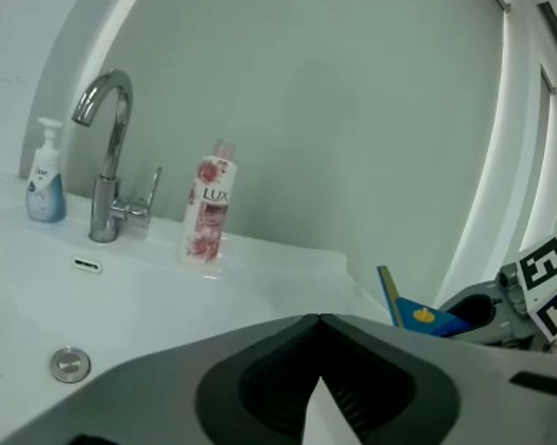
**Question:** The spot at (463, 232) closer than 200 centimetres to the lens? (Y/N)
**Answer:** Y.

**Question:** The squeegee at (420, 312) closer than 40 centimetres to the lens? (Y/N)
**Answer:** Y.

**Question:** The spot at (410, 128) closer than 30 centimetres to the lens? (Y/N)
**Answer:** N.

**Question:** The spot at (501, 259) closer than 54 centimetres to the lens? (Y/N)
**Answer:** N.

